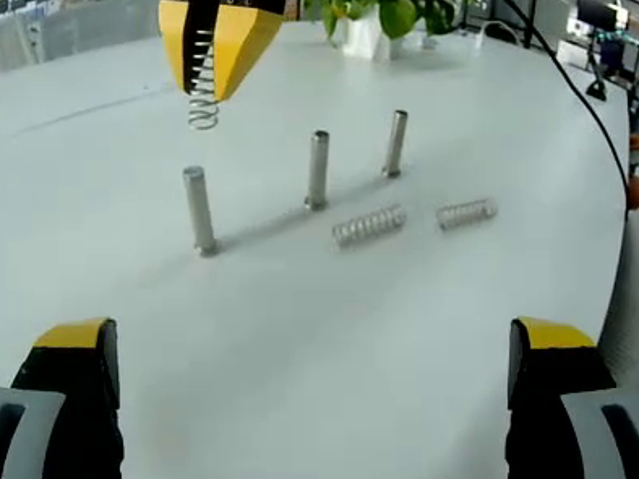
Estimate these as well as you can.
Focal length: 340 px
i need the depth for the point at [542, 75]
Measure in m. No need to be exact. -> That's 0.81 m.
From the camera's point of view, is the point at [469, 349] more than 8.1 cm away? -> yes
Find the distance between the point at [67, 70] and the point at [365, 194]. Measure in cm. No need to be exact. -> Roughly 78 cm in a straight line.
